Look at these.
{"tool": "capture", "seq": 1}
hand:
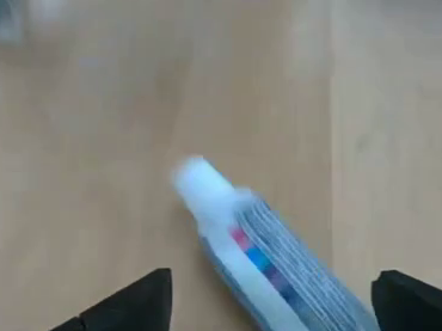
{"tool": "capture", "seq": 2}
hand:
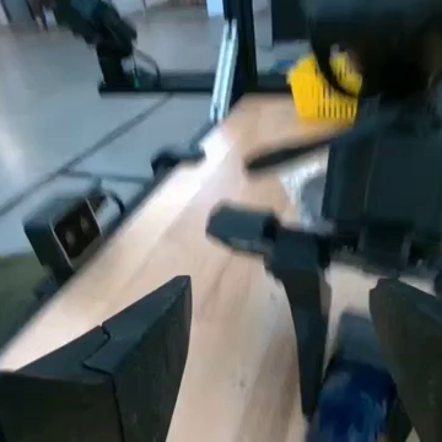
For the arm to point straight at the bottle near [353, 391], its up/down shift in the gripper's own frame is 8.2 cm down.
